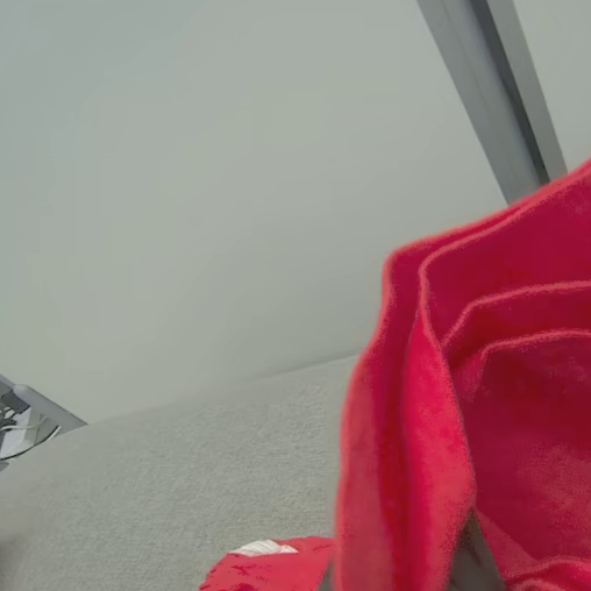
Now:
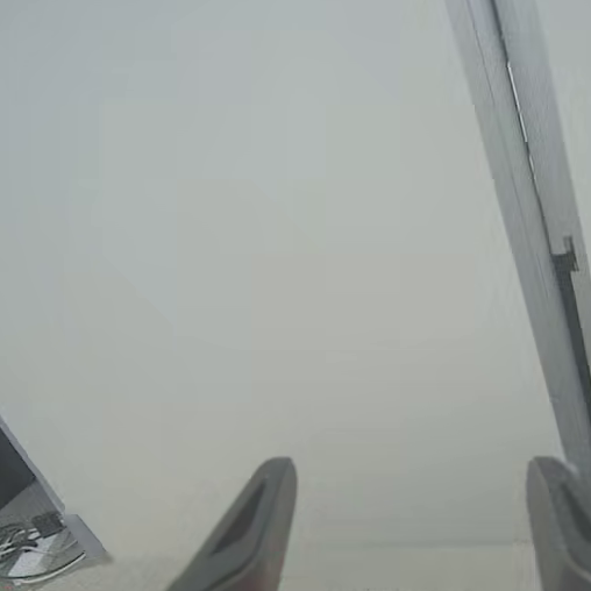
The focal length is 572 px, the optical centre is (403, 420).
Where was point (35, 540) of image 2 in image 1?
[12, 418]
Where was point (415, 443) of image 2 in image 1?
[340, 233]
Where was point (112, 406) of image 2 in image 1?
[4, 269]
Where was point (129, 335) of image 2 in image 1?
out of view
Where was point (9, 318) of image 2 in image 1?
out of view
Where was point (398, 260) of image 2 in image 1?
out of view
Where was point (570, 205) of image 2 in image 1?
out of view
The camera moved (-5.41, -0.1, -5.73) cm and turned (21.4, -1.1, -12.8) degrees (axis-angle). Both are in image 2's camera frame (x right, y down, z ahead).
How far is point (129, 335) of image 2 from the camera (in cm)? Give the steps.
Same point in image 1: out of view, so can't triangulate
Depth ≈ 80.6 cm
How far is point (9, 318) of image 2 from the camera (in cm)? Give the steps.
Same point in image 1: out of view, so can't triangulate
Depth ≈ 86.8 cm
